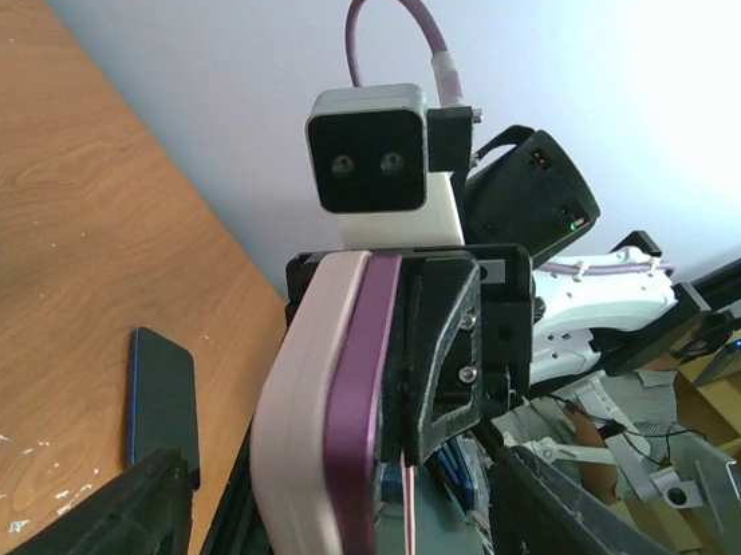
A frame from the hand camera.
**Question:** How far must I push the gripper forward so the fingertips line up with the phone located at (164, 409)? (Unit: cm)
**Answer:** 28.8 cm.

**Question:** If I wanted my jaws lined up with the phone located at (164, 409), how far would I slide sideways? (Unit: cm)
**Answer:** Left by 14.9 cm.

